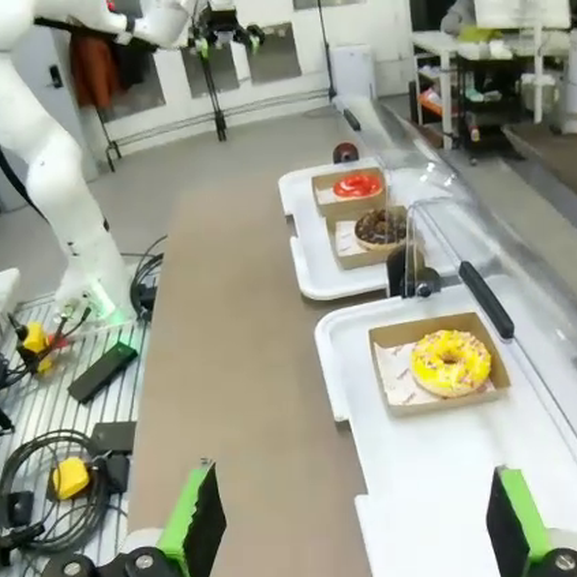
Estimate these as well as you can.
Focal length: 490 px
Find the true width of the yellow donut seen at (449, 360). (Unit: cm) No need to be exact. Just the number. 9
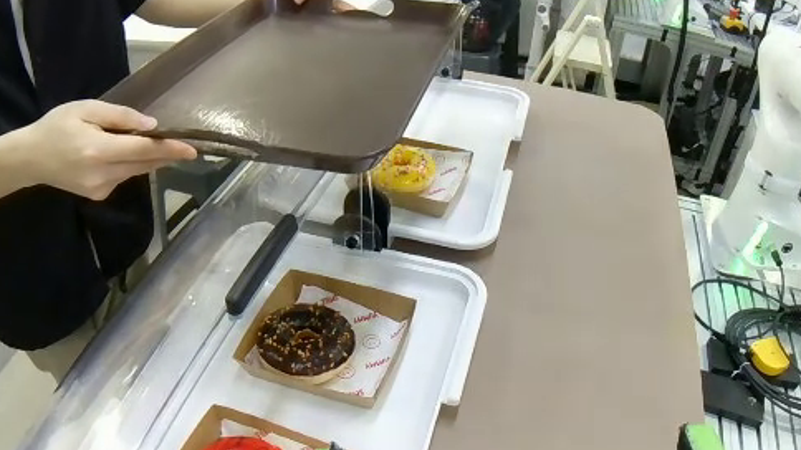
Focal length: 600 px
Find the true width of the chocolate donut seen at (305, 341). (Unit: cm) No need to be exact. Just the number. 9
